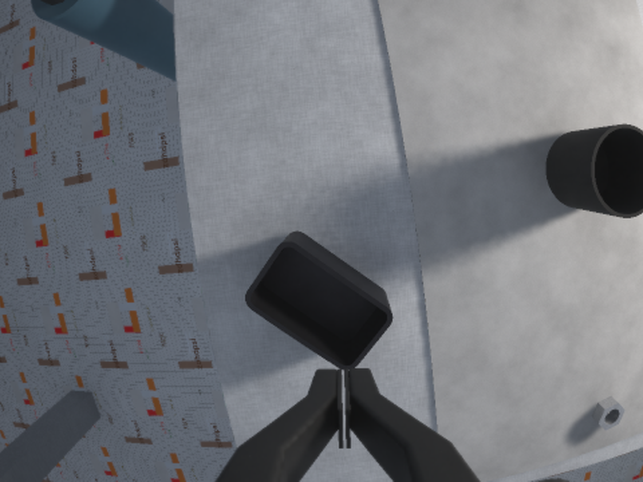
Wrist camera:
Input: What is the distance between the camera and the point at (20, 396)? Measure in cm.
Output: Looks like 142.7 cm.
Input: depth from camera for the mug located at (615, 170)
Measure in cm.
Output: It's about 31.9 cm away.
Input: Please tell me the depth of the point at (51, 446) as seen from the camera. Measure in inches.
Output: Roughly 42.4 in.
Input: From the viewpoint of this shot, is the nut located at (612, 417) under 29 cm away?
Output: no
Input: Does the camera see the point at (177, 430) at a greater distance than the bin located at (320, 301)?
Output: yes
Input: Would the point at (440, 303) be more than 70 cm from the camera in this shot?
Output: no
